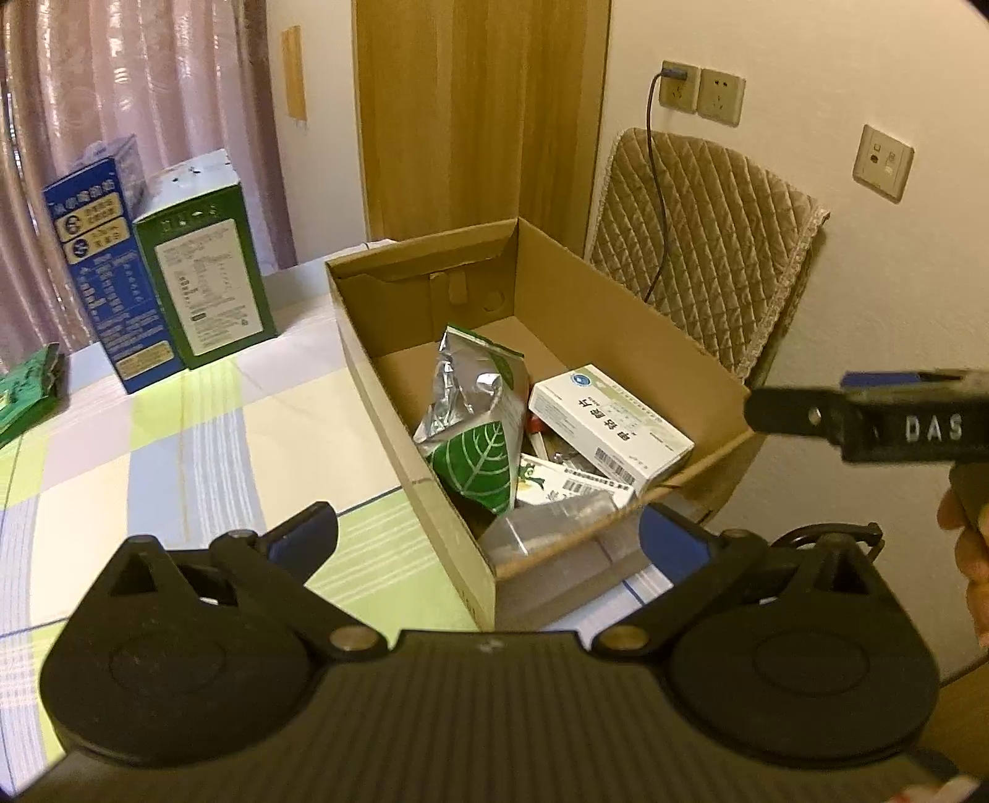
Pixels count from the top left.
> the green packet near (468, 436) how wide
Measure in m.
0.076 m
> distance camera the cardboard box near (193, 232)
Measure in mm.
390 mm
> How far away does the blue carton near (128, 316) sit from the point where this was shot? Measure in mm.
397 mm
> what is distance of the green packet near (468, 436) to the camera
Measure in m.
0.305 m
